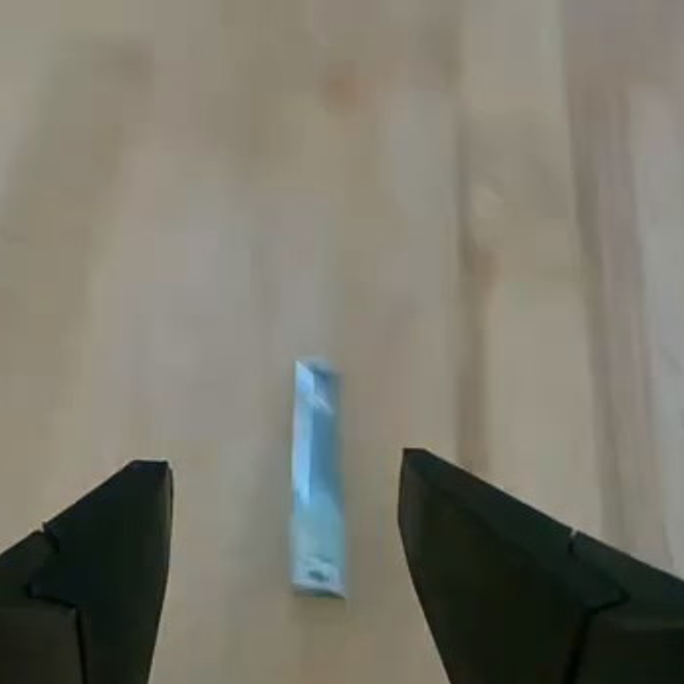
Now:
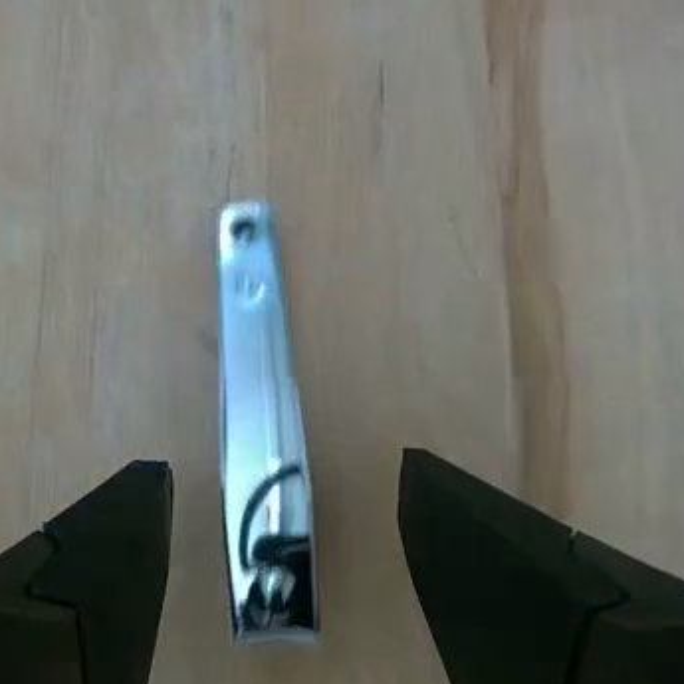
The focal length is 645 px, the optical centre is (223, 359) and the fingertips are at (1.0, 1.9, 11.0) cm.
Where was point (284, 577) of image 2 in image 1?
[330, 568]
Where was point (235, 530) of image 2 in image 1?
[297, 545]
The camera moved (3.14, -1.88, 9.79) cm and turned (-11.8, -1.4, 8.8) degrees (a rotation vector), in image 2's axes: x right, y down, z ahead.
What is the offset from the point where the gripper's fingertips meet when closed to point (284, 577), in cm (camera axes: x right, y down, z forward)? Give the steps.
Match in image 1: (330, 568)
Lens distortion: small
Corrected for the turn = (330, 568) rotated by (11.8, 1.4, -8.8) degrees = (361, 411)
Parallax in y = 411 - 577 = -166 px
Pixels from centre = 411 - 359 = 52 px
Depth = (focal length * move down - pixels from centre * move ahead) / parallax = (645 * (-1.88) - 52 * 9.79) / (-166) = (-1212.6 - 509.08) / (-166) = -1721.68 / (-166) = 10.4 cm
Right of the camera = (x - centre x) * depth / focal length = (284 - 223) * 10.4 / 645 = 1.0 cm
Down from the camera = (y - centre y) * depth / focal length = (577 - 359) * 10.4 / 645 = 3.5 cm
Offset = (right, down, depth) - fingertips = (1.0, 3.5, 10.4) - (1.0, 1.9, 11.0) = (0.0, 1.6, -0.6) cm
Between the fingers? maybe
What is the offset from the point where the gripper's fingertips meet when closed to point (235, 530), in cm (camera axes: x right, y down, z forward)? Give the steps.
Match in image 1: (297, 545)
Lens distortion: small
Corrected for the turn = (297, 545) rotated by (11.8, 1.4, -8.8) degrees = (327, 394)
Parallax in y = 394 - 530 = -136 px
Pixels from centre = 394 - 359 = 35 px
Depth = (focal length * move down - pixels from centre * move ahead) / parallax = (645 * (-1.88) - 35 * 9.79) / (-136) = (-1212.6 - 342.65) / (-136) = -1555.25 / (-136) = 11.4 cm
Right of the camera = (x - centre x) * depth / focal length = (235 - 223) * 11.4 / 645 = 0.2 cm
Down from the camera = (y - centre y) * depth / focal length = (530 - 359) * 11.4 / 645 = 3.0 cm
Offset = (right, down, depth) - fingertips = (0.2, 3.0, 11.4) - (1.0, 1.9, 11.0) = (-0.8, 1.1, 0.4) cm
Between the fingers? maybe
